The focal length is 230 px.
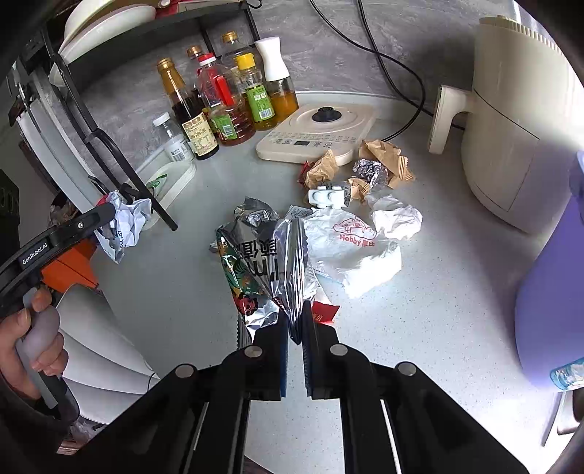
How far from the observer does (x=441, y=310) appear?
0.561ft

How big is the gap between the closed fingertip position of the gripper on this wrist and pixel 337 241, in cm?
8.9

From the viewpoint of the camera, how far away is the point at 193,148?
1.343ft

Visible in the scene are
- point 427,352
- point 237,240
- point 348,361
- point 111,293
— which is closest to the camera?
point 348,361

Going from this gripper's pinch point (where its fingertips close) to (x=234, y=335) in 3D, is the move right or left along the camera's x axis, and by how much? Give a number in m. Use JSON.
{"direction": "left", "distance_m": 0.058}

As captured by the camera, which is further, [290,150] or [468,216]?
[290,150]

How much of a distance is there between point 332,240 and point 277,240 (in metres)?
0.090

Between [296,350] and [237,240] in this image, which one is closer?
[237,240]

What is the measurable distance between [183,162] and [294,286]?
0.432 meters

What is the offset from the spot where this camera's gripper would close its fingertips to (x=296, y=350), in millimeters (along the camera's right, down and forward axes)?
(3, 54, 57)

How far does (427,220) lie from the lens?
0.228m

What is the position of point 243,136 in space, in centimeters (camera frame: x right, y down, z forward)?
(-10.3, -24.0, 42.4)

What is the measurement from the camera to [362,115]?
345mm

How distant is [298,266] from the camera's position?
0.384 feet

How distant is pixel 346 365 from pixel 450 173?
333mm

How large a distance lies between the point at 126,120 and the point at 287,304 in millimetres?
512

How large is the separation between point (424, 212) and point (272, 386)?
0.257 meters

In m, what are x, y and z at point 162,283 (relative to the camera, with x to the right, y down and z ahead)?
(-0.174, 0.046, 0.265)

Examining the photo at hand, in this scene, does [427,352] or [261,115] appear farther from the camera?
[261,115]

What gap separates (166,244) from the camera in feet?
1.006

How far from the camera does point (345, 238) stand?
0.651 ft

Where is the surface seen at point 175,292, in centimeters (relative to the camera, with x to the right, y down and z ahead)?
(-14.7, 5.4, 25.2)

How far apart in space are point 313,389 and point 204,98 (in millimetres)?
487

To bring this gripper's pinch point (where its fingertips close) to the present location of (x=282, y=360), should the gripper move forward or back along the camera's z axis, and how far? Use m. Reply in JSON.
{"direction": "back", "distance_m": 0.058}

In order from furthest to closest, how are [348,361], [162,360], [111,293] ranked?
1. [111,293]
2. [162,360]
3. [348,361]

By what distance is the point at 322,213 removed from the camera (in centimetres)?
22.3

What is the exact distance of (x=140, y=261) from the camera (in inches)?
11.89
